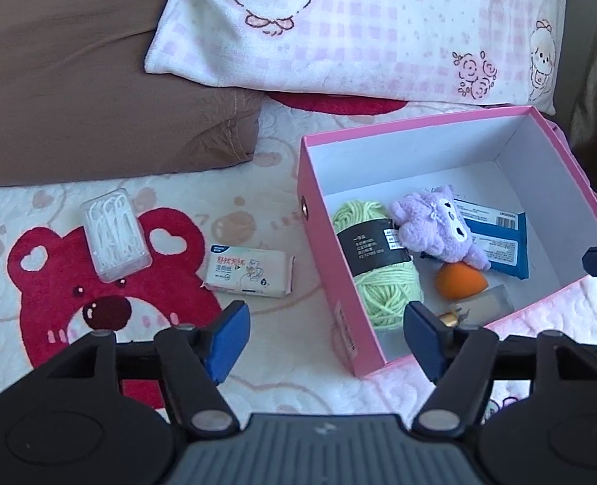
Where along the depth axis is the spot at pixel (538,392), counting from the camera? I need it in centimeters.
That's 6.2 cm.
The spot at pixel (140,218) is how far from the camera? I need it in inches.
Depth: 15.8 in.
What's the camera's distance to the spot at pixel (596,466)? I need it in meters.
Close to 0.039 m.
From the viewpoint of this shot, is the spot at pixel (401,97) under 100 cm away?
yes
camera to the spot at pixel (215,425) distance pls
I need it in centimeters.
Looks like 6.2 cm.
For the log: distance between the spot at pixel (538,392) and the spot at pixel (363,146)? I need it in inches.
Just about 12.6 in.
